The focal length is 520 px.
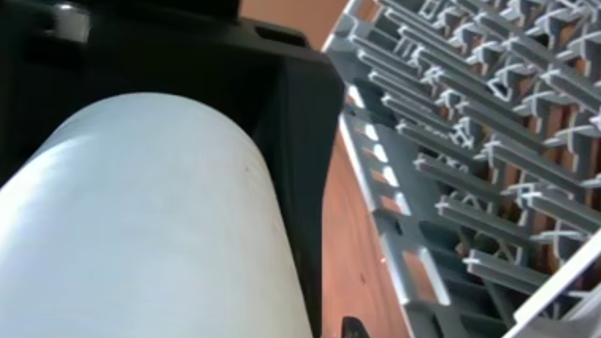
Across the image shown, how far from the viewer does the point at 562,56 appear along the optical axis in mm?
397

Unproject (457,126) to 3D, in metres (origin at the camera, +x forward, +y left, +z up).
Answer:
(0.485, -0.150, 0.040)

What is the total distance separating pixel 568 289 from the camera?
23.4 centimetres

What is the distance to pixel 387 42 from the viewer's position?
0.656 meters

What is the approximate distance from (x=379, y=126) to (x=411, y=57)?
117mm

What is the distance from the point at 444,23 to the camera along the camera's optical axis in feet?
1.867

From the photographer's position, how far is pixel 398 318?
49.1 centimetres

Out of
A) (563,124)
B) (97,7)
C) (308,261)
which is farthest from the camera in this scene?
(563,124)

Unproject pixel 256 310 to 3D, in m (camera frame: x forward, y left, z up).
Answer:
(0.072, 0.006, -0.020)

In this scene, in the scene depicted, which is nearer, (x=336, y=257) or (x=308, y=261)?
(x=308, y=261)

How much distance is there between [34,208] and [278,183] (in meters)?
0.059

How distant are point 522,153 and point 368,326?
0.258 meters

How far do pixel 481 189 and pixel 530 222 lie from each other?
4.7cm

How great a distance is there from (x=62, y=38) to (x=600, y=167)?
336 mm

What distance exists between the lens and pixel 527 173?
371mm

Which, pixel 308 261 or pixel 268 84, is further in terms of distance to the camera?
pixel 268 84

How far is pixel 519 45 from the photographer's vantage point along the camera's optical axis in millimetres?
424

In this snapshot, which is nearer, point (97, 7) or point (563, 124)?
point (97, 7)

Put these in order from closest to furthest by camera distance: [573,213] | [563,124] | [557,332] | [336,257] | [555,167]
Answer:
[557,332] < [573,213] < [555,167] < [563,124] < [336,257]

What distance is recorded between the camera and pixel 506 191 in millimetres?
394

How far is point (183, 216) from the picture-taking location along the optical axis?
8.2 centimetres

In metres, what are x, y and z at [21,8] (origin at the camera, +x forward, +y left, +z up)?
(0.130, 0.069, 0.040)

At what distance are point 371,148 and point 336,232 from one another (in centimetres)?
19.3
